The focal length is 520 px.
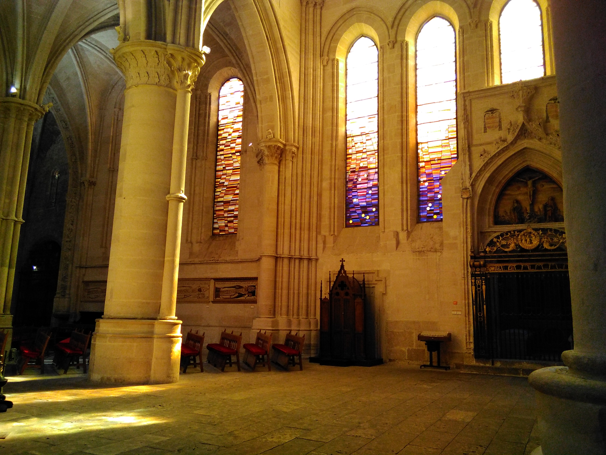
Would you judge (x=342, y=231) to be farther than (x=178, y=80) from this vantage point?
Yes

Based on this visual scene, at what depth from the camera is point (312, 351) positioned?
1406cm

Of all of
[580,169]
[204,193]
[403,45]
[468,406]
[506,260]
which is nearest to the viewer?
[580,169]

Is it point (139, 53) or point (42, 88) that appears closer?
point (139, 53)

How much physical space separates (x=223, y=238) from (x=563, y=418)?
14.6 m

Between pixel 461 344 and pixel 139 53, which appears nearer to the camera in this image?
pixel 139 53

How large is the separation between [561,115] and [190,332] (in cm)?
949

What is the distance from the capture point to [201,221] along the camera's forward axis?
1711cm

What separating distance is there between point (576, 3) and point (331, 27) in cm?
1352

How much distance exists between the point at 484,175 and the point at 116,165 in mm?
13772

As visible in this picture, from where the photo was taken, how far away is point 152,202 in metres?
9.19

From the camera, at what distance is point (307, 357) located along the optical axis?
45.3ft

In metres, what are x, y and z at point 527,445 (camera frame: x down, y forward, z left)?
(1.98, 4.70, -2.03)

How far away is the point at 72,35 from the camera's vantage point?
13.9 metres

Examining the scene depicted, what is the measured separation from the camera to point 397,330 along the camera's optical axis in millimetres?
13273

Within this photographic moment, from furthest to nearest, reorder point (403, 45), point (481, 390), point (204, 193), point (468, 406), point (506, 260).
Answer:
point (204, 193) > point (403, 45) > point (506, 260) > point (481, 390) > point (468, 406)

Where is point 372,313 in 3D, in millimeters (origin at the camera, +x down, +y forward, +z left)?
(2269, 13734, -1831)

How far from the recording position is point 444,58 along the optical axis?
47.6 feet

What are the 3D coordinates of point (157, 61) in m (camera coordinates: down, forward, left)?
(-3.02, 9.41, 2.64)

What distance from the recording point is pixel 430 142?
46.7 ft

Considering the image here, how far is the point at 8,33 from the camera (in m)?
12.8

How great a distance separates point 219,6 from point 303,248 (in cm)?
790

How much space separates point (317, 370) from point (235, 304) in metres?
4.86
